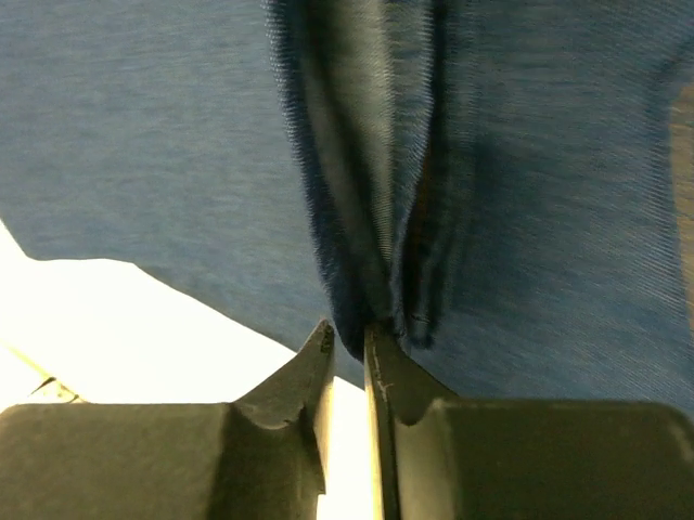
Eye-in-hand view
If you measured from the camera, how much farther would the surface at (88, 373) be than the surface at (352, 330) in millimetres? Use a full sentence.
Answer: The difference in camera distance, the surface at (88, 373) minus the surface at (352, 330), is 306 millimetres.
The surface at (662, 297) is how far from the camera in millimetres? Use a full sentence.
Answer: The surface at (662, 297) lies at roughly 103 millimetres from the camera.
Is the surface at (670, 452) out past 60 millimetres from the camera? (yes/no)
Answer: no
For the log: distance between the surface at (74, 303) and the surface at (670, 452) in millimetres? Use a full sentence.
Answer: The surface at (74, 303) and the surface at (670, 452) sit about 462 millimetres from each other.
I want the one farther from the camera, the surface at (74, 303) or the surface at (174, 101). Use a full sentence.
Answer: Depth comparison of the surface at (74, 303) and the surface at (174, 101): the farther is the surface at (74, 303).
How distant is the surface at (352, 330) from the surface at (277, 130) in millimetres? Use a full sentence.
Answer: The Euclidean distance from the surface at (277, 130) to the surface at (352, 330) measures 80 millimetres.
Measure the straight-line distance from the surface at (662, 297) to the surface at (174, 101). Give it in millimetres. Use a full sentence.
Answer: The actual distance between the surface at (662, 297) and the surface at (174, 101) is close to 191 millimetres.
